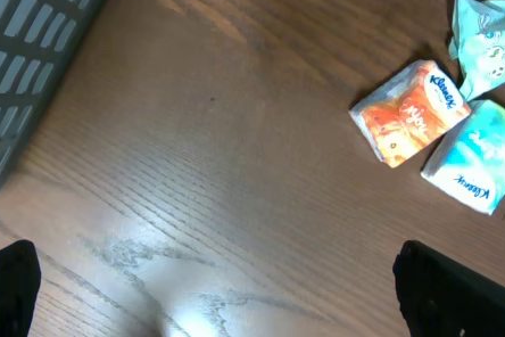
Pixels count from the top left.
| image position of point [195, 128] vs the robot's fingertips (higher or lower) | higher |
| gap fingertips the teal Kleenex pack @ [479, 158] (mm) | 267 |
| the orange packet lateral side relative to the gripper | right |
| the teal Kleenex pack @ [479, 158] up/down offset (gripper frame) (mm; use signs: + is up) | -65 |
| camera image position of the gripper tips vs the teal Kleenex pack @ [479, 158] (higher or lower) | lower |
